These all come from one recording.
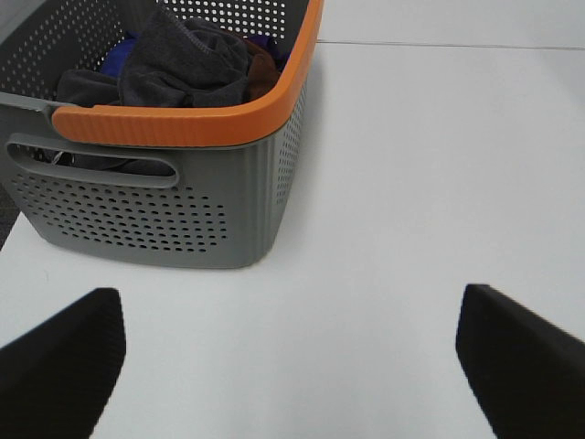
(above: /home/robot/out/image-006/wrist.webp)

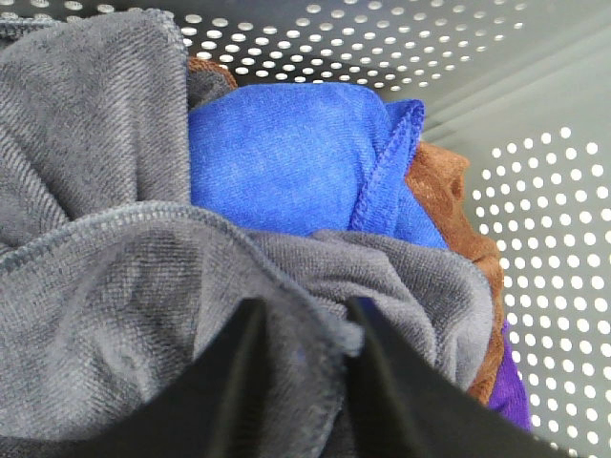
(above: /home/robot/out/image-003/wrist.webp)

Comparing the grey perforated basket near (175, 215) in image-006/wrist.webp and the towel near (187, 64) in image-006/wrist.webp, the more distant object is the towel.
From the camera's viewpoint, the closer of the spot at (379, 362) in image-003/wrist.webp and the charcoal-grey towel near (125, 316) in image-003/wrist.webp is the spot at (379, 362) in image-003/wrist.webp.
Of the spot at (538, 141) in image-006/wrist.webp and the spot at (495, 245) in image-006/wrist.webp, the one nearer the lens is the spot at (495, 245) in image-006/wrist.webp.
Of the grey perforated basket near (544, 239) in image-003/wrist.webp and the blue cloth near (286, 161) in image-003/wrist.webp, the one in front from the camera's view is the blue cloth.
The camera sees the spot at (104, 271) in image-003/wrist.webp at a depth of 129 mm.
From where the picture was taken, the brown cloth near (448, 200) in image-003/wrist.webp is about 233 mm away.
